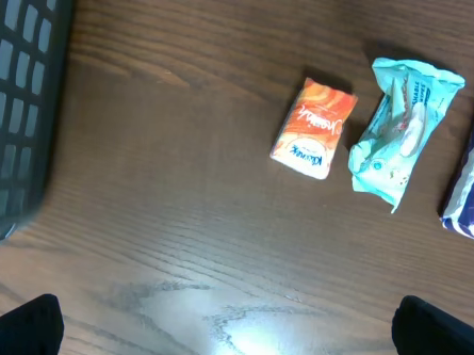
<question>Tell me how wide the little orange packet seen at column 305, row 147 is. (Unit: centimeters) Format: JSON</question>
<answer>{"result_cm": 4.6}</answer>
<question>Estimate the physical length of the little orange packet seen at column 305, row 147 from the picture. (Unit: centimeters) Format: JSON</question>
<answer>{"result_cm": 7.2}</answer>
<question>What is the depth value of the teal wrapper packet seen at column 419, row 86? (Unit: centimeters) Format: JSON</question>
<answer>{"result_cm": 27.1}</answer>
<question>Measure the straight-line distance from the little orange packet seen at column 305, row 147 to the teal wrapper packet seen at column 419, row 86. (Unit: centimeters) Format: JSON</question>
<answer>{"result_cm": 10.0}</answer>
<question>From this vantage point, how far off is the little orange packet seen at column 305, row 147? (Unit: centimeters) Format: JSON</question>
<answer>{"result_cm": 28.6}</answer>
